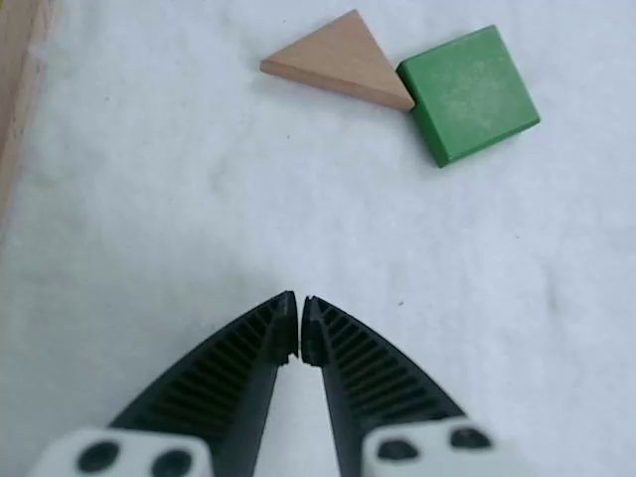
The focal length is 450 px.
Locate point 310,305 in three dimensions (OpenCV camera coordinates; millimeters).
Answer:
(-5, 18, 121)

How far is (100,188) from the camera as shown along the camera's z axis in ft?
0.428

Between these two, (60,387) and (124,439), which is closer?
(124,439)

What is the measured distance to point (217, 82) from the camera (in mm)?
136

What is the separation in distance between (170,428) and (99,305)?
62 mm

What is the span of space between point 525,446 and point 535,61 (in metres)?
0.126

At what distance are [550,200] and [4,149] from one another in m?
0.164

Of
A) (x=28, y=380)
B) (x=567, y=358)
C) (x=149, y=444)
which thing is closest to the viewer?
(x=149, y=444)

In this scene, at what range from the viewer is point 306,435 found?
13.4 cm

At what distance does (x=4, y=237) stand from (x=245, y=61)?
0.086m

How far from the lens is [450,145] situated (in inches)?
5.41

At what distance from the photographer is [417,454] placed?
72mm

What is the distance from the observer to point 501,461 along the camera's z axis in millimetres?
71

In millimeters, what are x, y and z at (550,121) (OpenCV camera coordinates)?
(74, -39, 152)

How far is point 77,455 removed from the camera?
0.070 m

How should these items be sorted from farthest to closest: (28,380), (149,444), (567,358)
(567,358), (28,380), (149,444)

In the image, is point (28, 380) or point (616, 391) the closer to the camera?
point (28, 380)

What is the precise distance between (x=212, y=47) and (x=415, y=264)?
3.61 inches

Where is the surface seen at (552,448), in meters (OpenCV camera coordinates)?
(0.072, 0.067, 0.144)

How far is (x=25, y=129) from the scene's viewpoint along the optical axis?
0.127 m

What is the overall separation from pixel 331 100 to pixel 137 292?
82 millimetres

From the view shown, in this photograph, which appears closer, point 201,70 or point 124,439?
point 124,439

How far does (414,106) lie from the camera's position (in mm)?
141
